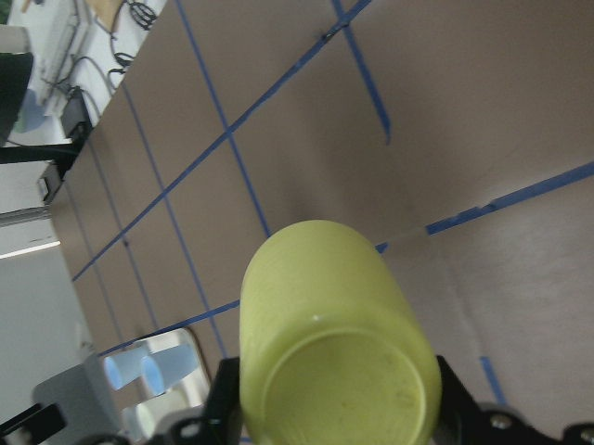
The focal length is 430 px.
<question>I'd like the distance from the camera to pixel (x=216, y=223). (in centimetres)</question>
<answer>71.0 centimetres</answer>
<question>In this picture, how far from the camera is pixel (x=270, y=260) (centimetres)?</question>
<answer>17.2 centimetres</answer>
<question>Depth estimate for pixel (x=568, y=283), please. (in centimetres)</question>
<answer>36.4 centimetres</answer>
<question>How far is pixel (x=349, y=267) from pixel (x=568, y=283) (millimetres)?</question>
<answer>299 millimetres</answer>
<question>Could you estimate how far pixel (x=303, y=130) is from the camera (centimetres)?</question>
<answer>53.3 centimetres</answer>
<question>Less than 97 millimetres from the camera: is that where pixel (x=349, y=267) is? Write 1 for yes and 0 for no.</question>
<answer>0</answer>
